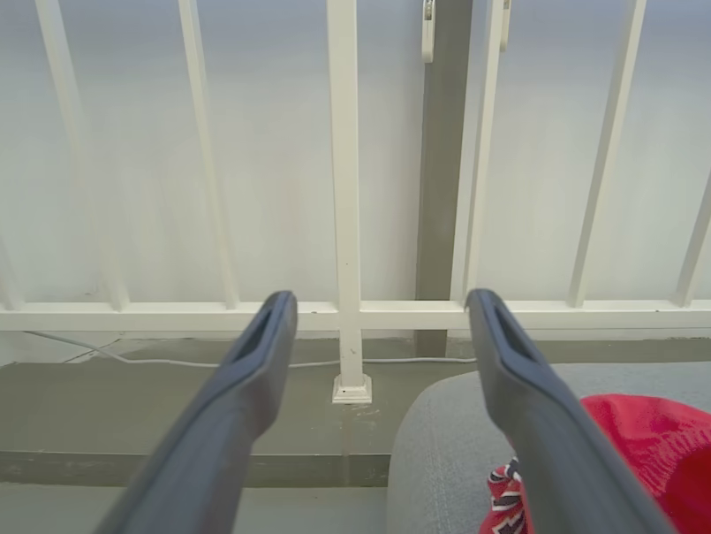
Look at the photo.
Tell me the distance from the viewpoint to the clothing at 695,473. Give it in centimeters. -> 17 centimeters
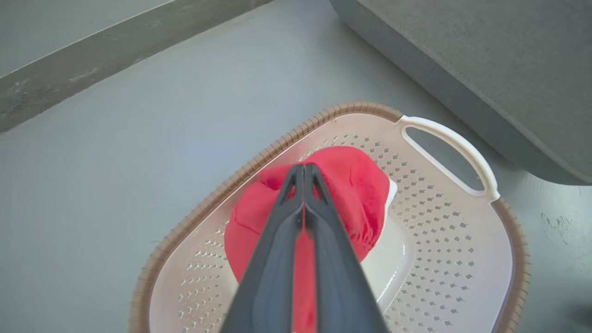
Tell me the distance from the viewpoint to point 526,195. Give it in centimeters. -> 38 centimeters
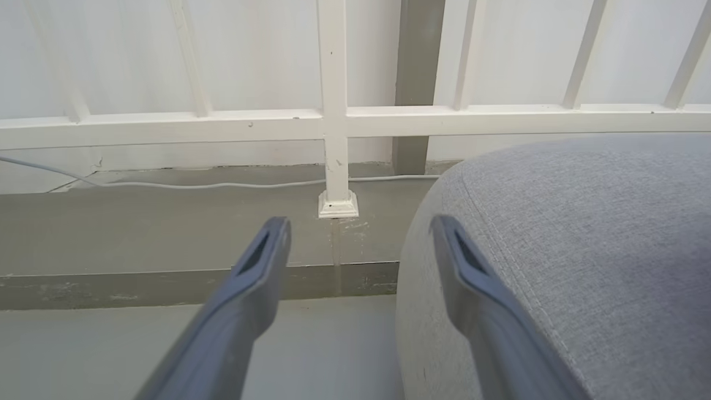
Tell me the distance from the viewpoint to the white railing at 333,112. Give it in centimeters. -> 56 centimeters
